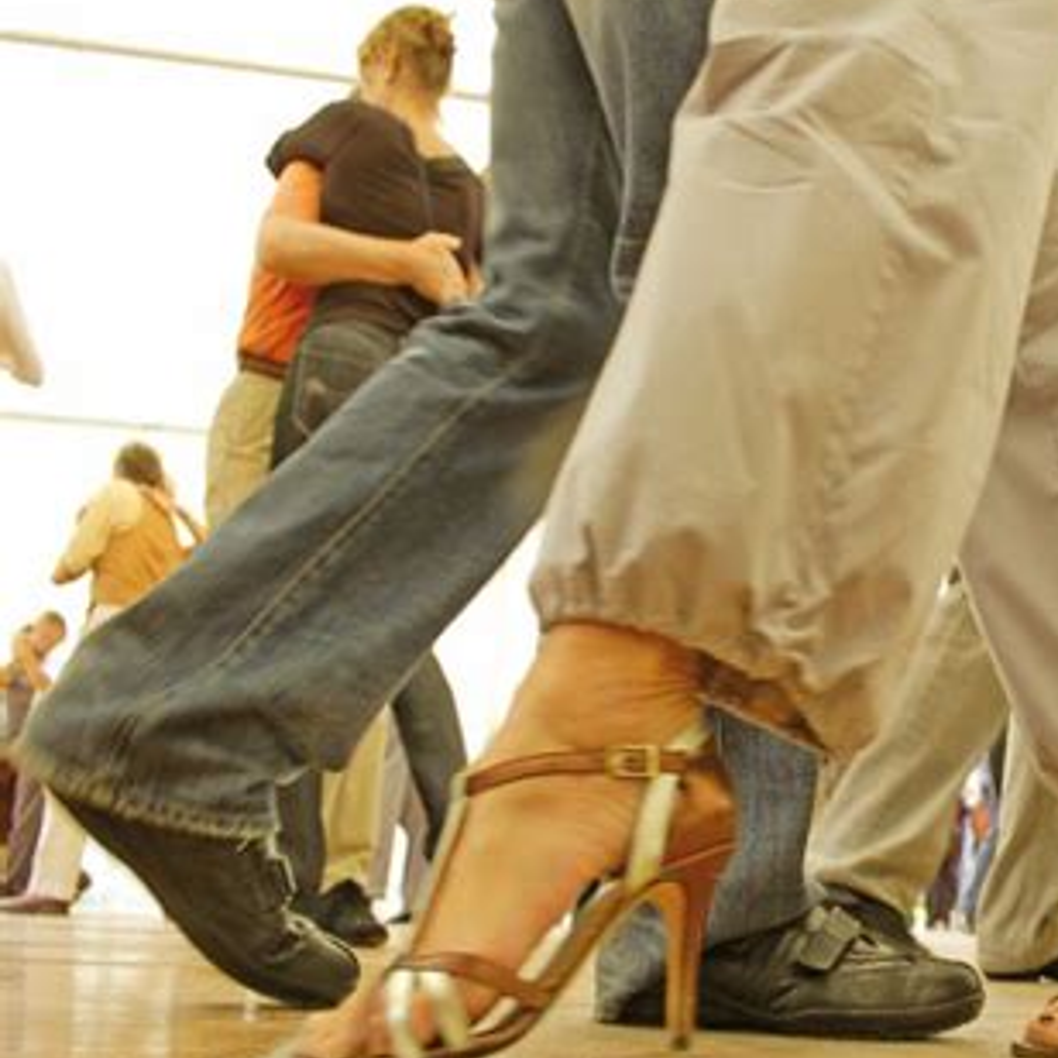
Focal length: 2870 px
<question>the depth at the woman in black top?</question>
<answer>approx. 4.78 meters</answer>
<question>Estimate how far from the lens the spot at [197, 884] is.</question>
<answer>approx. 3.17 meters</answer>
<question>Estimate the distance between the camera and the spot at [984, 273].</question>
<answer>approx. 2.75 meters</answer>
<question>What's the distance to the spot at [863, 668] from the camera position?</question>
<answer>approx. 2.71 meters</answer>
<question>How much distance lies between the woman in black top @ [358, 338] and the spot at [863, 668], point to point?</question>
<answer>approx. 2.27 meters</answer>
<question>Has the spot at [736, 451] got more than 1.2 meters of space between it and the camera? (Y/N)</question>
<answer>Y</answer>
